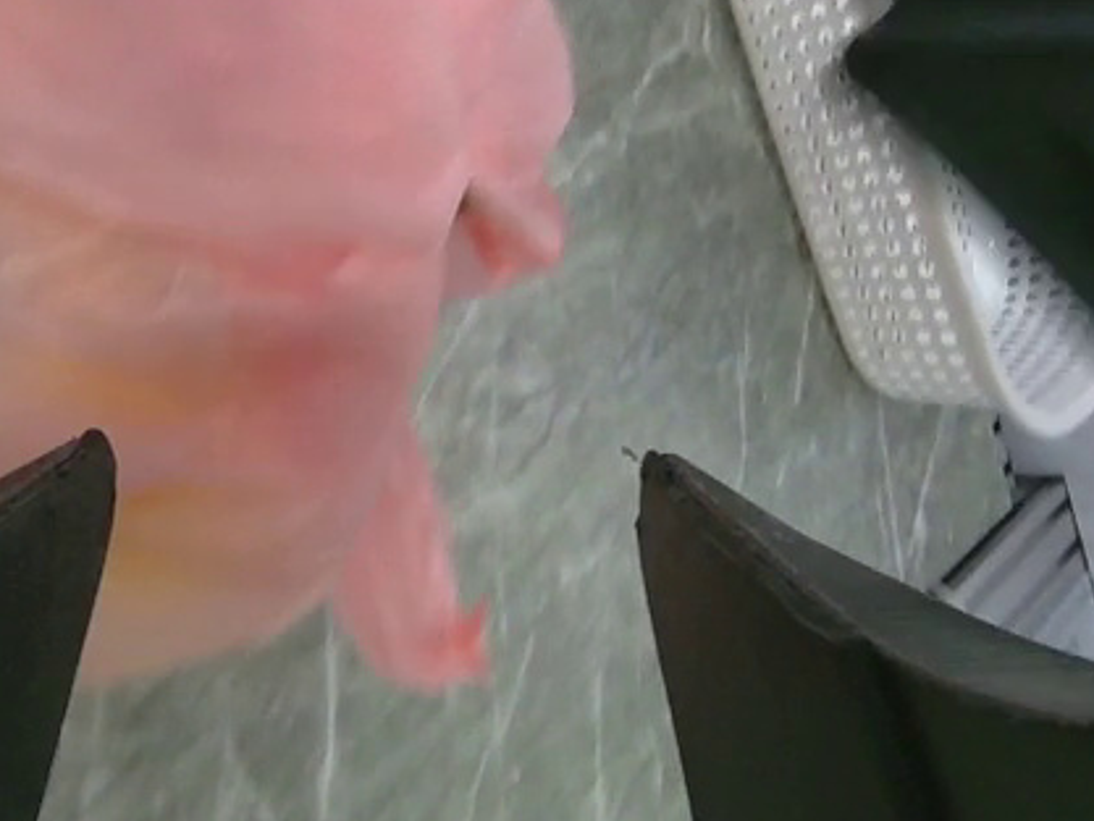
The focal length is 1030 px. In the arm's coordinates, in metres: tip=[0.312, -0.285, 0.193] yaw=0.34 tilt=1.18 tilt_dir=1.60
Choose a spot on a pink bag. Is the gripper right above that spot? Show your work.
Pink bag: at (163, 80)
Where the gripper would land: (183, 488)
Gap right in the image ≈ -0.026 m
Gap up in the image ≈ 0.061 m
Image right, in the arm's axes = (cos(yaw), sin(yaw)) = (cos(0.34), sin(0.34)) = (0.943, 0.333)
Image up, in the arm's axes = (-sin(yaw), cos(yaw)) = (-0.333, 0.943)
Move = gap right × image right + gap up × image up = -0.026 × (0.943, 0.333) + 0.061 × (-0.333, 0.943) = (-0.045, 0.049) m
Goal = tip + move = (0.312, -0.285) + (-0.045, 0.049) = (0.267, -0.236) m
Distance to move = √((-0.045)² + 0.049²) = 0.067 m
Lined up (within 0.02 m)? 0.067 ≥ 0.02, so no
